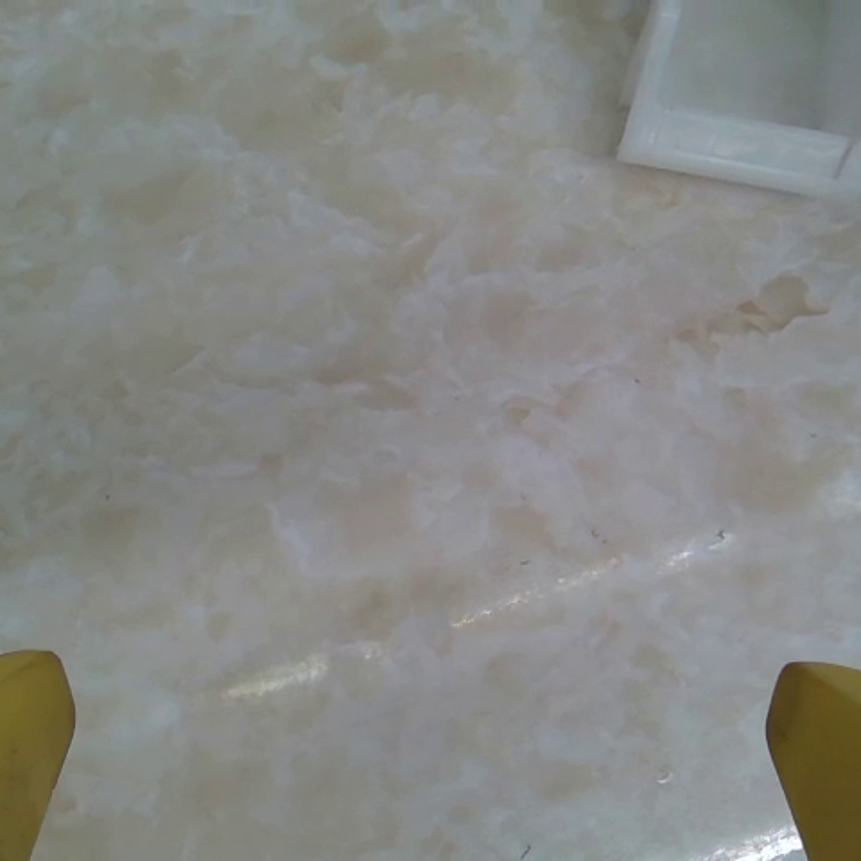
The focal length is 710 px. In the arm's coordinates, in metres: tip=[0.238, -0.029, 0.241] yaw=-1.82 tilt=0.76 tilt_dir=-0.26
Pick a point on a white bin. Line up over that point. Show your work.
White bin: at (772, 94)
Going straight down, the gripper lands at: (413, 669)
Gap right in the picture ≈ 0.199 m
Gap up in the picture ≈ 0.310 m
Picture right, in the arm's axes = (cos(yaw), sin(yaw)) = (cos(-1.82), sin(-1.82)) = (-0.247, -0.969)
Picture up, in the arm's axes = (-sin(yaw), cos(yaw)) = (0.969, -0.247)
Move = gap right × picture right + gap up × picture up = 0.199 × (-0.247, -0.969) + 0.310 × (0.969, -0.247) = (0.251, -0.269) m
Goal = tip + move = (0.238, -0.029) + (0.251, -0.269) = (0.489, -0.298) m
Length of the move = √(0.251² + (-0.269)²) = 0.368 m
Lined up to begin with (within 0.02 m)? 0.368 ≥ 0.02, so no
